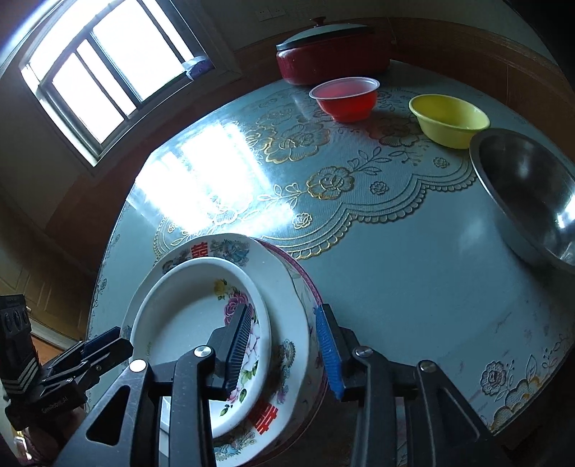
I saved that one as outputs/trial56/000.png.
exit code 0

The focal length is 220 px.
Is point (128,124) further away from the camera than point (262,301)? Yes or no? yes
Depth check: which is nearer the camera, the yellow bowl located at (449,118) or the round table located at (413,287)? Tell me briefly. The round table is in front.
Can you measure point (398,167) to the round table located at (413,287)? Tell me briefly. 150 mm
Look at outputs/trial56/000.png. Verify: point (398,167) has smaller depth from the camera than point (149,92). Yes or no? yes
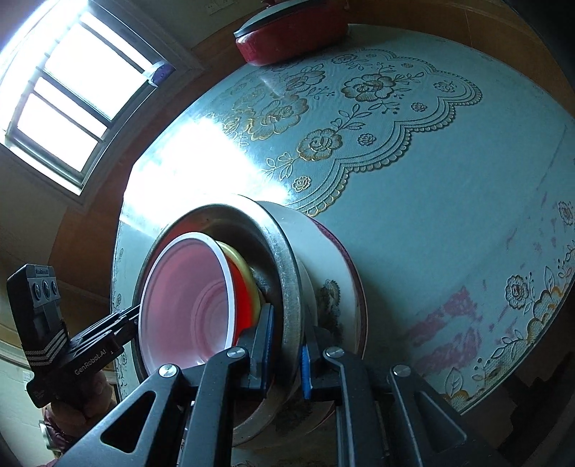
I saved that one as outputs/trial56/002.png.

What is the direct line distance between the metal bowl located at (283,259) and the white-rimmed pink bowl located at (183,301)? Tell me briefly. Straight line: 103 mm.
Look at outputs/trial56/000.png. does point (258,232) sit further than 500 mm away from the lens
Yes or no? no
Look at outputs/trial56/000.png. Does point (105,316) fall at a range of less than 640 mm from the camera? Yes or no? yes
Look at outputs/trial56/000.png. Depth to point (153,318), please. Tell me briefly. Approximately 186 mm.
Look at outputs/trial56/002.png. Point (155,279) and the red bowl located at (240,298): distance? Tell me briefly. My estimate is 89 mm.
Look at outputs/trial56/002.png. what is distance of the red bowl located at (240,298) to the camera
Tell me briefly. I'd estimate 112 mm.
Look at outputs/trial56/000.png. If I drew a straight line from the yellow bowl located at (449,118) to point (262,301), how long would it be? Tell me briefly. Best guess: 361 mm.
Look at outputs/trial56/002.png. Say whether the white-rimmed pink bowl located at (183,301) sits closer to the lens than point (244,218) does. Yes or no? no
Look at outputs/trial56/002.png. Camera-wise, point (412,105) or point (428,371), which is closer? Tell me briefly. point (428,371)
